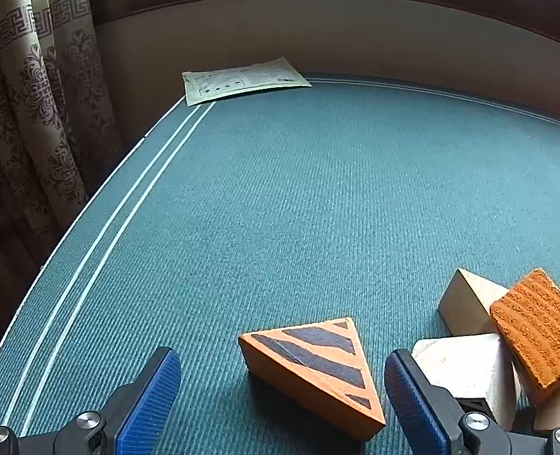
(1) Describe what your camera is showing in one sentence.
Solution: A striped orange triangular block sits between my gripper fingers on a teal surface with white lines, with more blocks to the right, a sheet of paper at the far edge and a patterned curtain on the left.
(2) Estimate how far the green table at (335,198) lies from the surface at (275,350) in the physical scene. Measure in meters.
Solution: 0.13 m.
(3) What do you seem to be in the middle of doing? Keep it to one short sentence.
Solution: I seem to be lining up my gripper to pick up a block.
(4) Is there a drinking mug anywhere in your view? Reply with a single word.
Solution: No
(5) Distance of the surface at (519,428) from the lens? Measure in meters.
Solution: 0.10 m.
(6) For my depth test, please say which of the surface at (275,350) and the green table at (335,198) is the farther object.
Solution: The green table at (335,198).
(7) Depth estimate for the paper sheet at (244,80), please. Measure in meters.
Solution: 0.39 m.
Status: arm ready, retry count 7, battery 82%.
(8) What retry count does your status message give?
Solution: 7 retries
